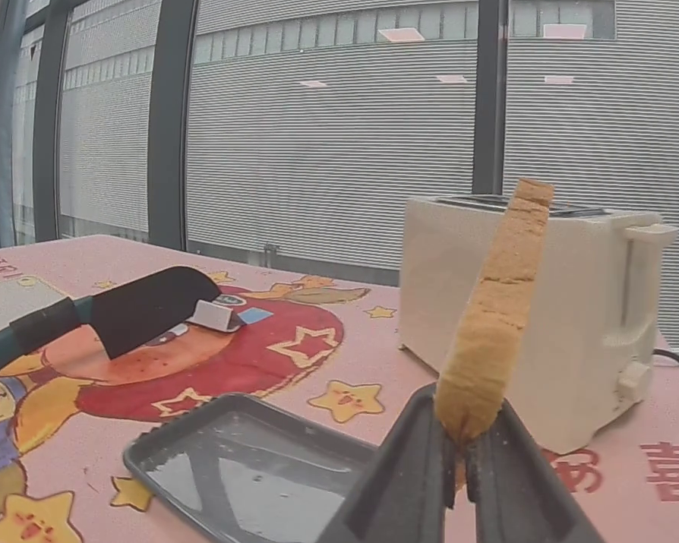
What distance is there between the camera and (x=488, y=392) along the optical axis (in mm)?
73

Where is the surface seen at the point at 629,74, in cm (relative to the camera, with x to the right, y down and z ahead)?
(85.1, -58.0, 86.8)

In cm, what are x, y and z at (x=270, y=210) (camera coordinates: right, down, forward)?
(-29.3, -24.4, 167.5)

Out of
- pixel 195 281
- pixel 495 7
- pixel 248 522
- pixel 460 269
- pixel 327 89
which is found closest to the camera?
pixel 248 522

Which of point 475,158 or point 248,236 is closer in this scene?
point 475,158

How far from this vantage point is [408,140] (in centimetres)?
130.1

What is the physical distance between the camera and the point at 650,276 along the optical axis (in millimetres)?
227

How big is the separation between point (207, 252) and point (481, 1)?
1589 millimetres

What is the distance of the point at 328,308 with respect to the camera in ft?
1.784

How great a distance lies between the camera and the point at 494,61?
0.994 meters

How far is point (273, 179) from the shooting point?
5.363 ft

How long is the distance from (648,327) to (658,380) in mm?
92

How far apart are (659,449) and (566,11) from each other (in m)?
1.266

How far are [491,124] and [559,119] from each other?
226 mm

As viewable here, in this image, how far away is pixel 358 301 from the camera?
572 millimetres

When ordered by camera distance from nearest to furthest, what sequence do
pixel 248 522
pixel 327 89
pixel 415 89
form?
pixel 248 522 → pixel 415 89 → pixel 327 89

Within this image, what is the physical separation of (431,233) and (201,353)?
261mm

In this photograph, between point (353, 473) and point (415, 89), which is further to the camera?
point (415, 89)

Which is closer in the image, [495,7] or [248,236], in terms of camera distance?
[495,7]

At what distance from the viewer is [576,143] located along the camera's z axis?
1010 mm

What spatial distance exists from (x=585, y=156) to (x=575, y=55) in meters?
0.328

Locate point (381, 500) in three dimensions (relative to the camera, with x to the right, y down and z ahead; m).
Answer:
(0.005, 0.040, 0.066)

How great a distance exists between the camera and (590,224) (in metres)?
0.200
